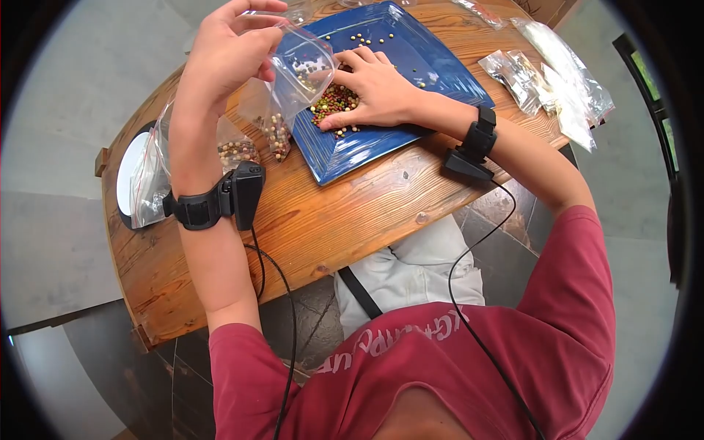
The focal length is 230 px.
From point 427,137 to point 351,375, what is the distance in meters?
0.33

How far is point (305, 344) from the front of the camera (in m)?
1.10

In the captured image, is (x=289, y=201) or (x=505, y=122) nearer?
(x=505, y=122)

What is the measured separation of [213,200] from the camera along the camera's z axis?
0.590 ft

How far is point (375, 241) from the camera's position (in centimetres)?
30.6

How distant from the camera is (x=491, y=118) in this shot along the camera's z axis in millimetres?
196

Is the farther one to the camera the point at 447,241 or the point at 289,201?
the point at 447,241

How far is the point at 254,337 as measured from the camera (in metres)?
0.23

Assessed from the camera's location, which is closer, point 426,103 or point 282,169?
point 426,103

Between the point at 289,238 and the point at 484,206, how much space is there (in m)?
1.06

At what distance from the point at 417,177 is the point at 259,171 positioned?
212 mm

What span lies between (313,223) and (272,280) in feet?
0.35

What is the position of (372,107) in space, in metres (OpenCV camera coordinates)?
(0.042, -0.158, 0.256)

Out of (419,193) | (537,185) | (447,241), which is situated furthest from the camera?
(447,241)

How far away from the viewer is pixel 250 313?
0.887 ft

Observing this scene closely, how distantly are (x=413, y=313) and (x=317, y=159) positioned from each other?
27.1cm

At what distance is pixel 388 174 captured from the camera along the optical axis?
0.30 metres

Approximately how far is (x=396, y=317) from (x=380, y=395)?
15.6 cm

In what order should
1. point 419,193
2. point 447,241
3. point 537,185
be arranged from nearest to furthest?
1. point 537,185
2. point 419,193
3. point 447,241

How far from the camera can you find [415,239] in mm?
406

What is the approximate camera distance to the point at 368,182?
0.31m

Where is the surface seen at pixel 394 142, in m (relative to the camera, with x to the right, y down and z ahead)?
(0.074, -0.121, 0.284)

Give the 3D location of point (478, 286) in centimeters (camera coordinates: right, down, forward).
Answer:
(29.0, 11.5, 39.8)
